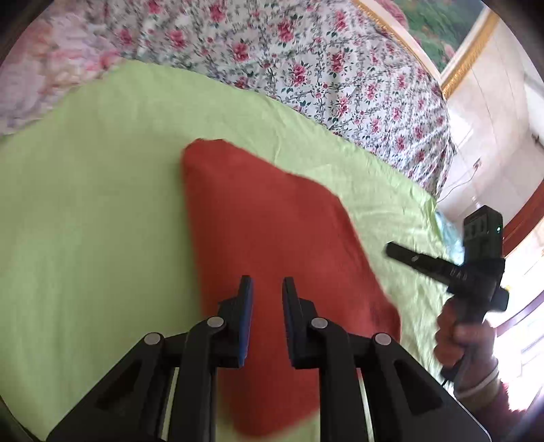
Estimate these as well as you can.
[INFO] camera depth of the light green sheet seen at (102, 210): 16.6 centimetres.
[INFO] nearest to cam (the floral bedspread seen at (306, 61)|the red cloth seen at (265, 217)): The red cloth.
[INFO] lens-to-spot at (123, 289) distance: 14.1 centimetres.
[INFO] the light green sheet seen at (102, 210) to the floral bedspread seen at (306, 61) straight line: 47.0 centimetres.
